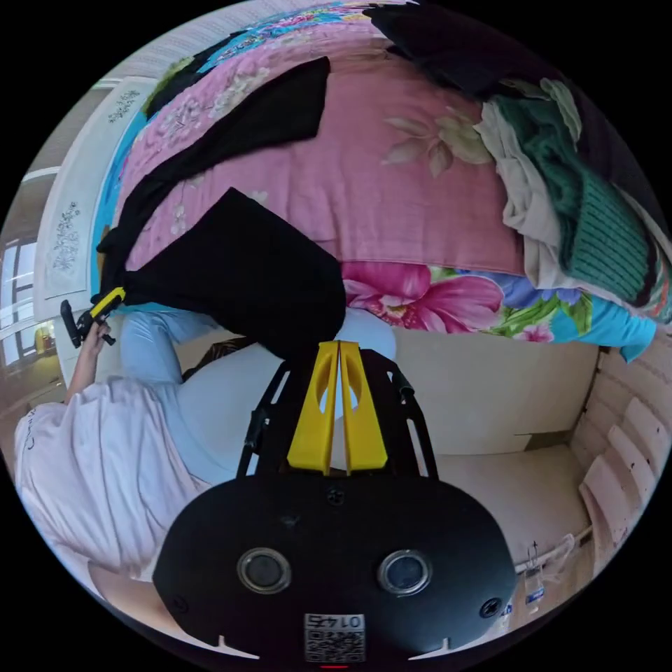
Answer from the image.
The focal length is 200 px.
The real-world distance between the spot at <464, 328> and the spot at <169, 381> is approximately 66.7 centimetres.
The real-world distance between the spot at <443, 403> and the spot at <425, 213> is approximately 88.8 centimetres.
The real-world distance between the spot at <484, 292> and the spot at <447, 302> is approximately 4.9 centimetres.
The distance between the lens and the spot at <443, 403> is 82.7 centimetres.
